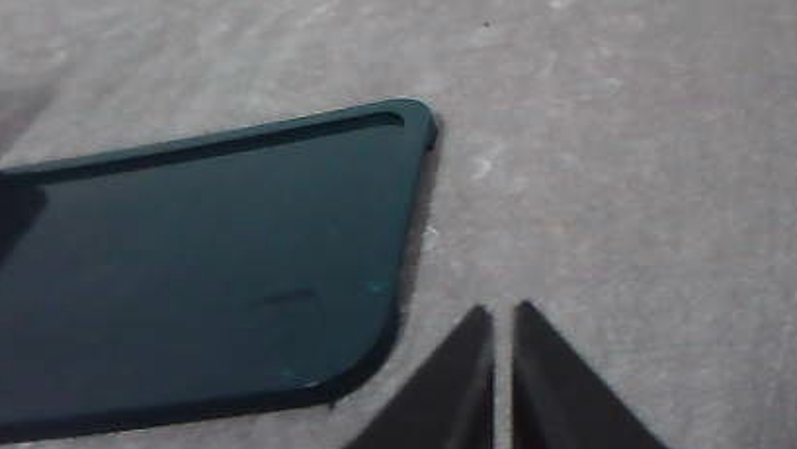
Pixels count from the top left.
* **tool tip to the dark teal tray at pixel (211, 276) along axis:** 19 cm
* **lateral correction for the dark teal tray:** left 11 cm
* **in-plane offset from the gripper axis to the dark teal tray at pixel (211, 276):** left 11 cm / down 10 cm
